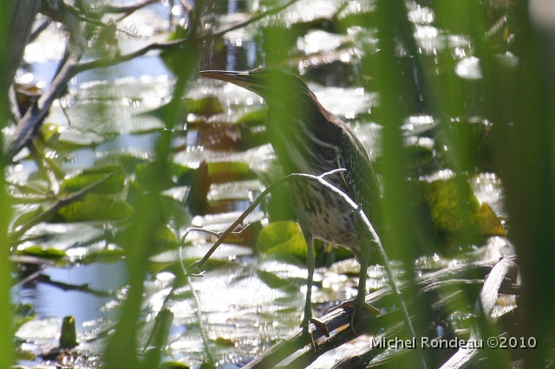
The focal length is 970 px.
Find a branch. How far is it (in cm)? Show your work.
Location: (257, 203)
Edges: (187, 268), (343, 169)
Apparent size = sqrt((343 - 187)**2 + (268 - 169)**2) = 185 px
Real size ~ 19.5 cm
Distance = focal length * real size / apparent size = 970 * 19.5 / 185 = 102.2 cm
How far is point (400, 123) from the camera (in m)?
0.797
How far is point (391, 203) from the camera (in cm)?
81.1
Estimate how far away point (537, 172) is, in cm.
79.3
